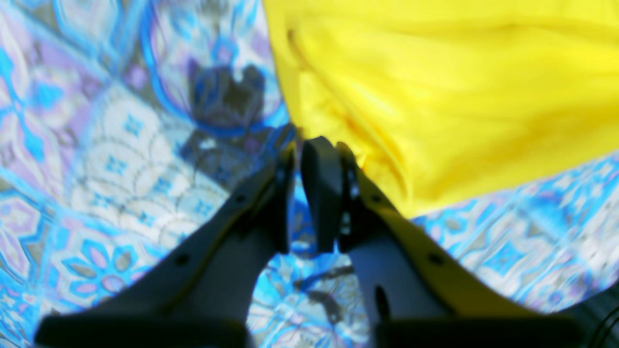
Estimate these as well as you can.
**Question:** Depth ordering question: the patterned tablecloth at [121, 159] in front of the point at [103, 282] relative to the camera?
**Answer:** yes

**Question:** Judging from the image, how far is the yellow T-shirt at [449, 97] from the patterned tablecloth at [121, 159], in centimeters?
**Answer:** 21.3 centimeters

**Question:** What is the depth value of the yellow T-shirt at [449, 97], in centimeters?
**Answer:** 16.9 centimeters

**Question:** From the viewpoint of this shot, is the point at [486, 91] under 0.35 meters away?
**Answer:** yes

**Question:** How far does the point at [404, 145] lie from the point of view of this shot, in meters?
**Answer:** 0.177 meters

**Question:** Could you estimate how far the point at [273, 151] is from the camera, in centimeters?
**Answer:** 17.0 centimeters

